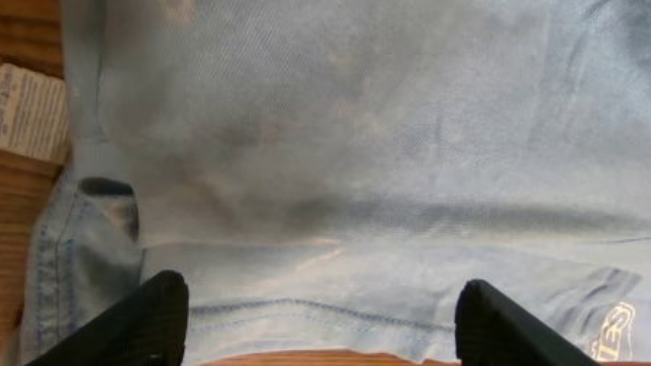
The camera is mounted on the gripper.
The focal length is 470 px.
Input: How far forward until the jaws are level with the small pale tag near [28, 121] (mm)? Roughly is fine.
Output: around 50mm
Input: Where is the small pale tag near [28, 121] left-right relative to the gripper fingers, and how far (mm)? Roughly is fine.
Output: 85mm to the left
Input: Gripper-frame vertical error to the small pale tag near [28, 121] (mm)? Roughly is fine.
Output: 16mm up
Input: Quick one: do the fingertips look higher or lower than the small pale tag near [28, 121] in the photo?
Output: lower
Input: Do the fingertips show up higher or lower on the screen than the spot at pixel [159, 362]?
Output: higher
